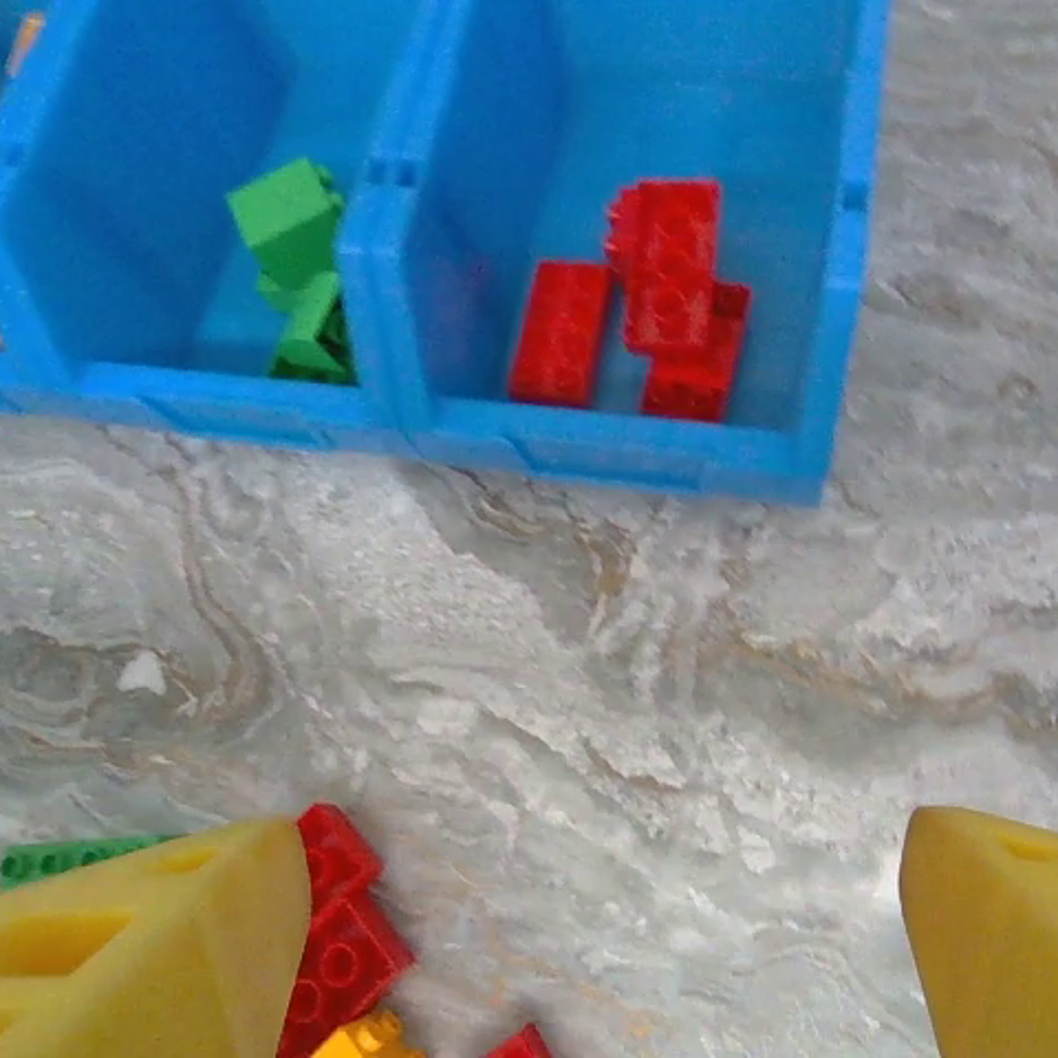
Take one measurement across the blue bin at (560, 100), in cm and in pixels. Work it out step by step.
Physical size ≈ 16.0 cm
Edge pixels: (351, 209), (865, 254)
Size in pixels = √((865 − 351)² + (254 − 209)²) = 516 px
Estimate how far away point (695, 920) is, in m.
0.297
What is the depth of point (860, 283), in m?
0.244
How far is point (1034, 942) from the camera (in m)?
0.067
